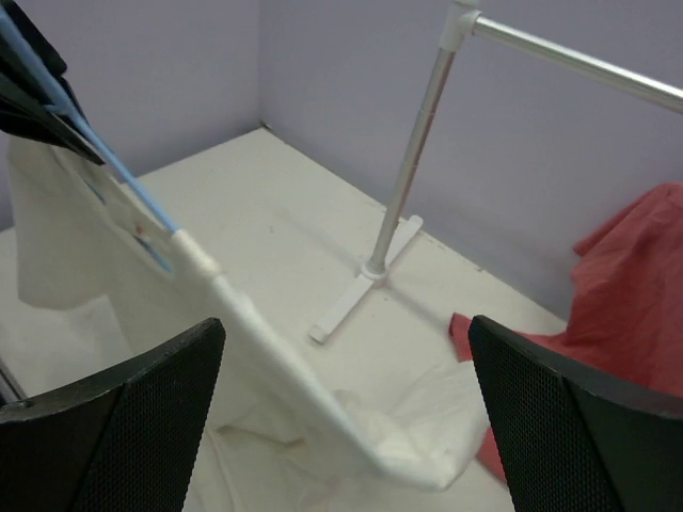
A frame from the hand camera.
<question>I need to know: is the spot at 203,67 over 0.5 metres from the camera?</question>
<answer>Yes</answer>
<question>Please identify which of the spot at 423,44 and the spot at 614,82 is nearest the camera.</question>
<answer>The spot at 614,82 is nearer.</answer>
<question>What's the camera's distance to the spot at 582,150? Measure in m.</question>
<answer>About 0.647 metres from the camera.</answer>
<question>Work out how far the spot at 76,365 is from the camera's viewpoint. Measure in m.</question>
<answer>The depth is 0.587 metres.</answer>
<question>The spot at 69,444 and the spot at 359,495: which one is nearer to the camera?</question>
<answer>The spot at 69,444 is nearer the lens.</answer>
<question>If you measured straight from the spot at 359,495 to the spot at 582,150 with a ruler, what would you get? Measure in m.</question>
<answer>Somewhere around 0.597 metres.</answer>
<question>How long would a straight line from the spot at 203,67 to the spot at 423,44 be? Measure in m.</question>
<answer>Around 0.487 metres.</answer>
